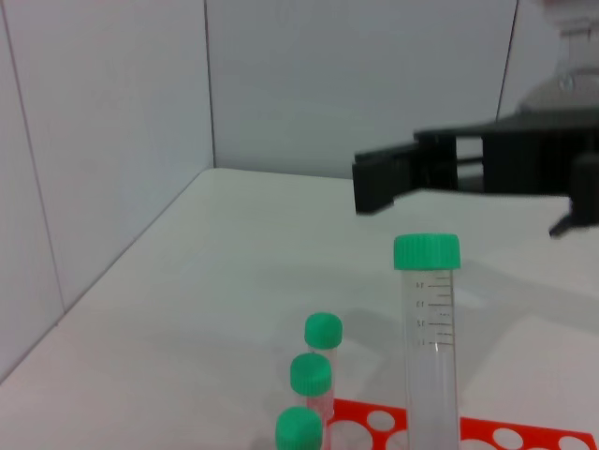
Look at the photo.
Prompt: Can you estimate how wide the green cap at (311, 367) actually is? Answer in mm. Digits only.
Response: 20

